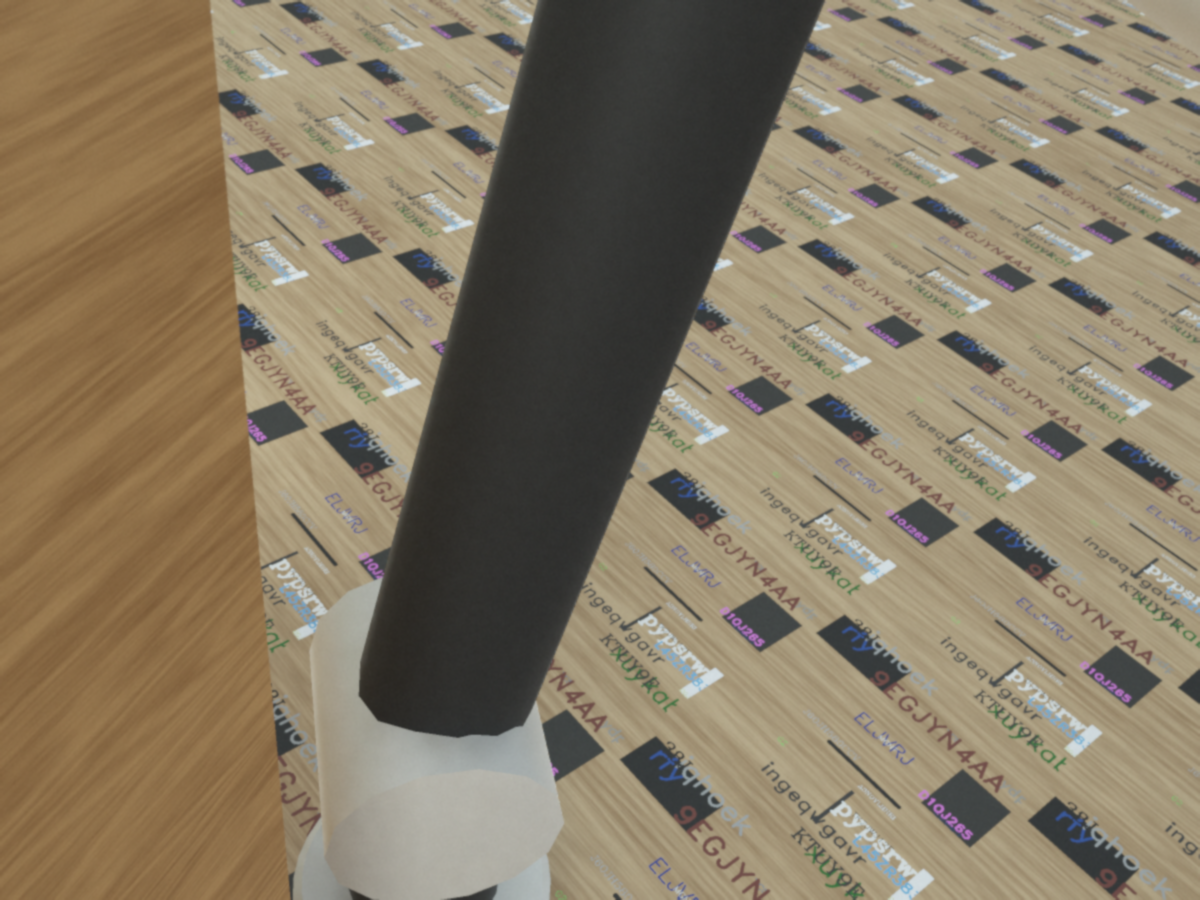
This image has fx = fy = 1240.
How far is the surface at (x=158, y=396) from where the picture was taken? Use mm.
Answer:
By my estimate, the surface at (x=158, y=396) is 207 mm from the camera.
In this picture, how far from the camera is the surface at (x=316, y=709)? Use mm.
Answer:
Measured from the camera, the surface at (x=316, y=709) is 496 mm away.
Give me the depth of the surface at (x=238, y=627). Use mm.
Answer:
Along the camera's viewing axis, the surface at (x=238, y=627) is 264 mm out.
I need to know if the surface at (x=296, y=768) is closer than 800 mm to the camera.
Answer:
Yes.
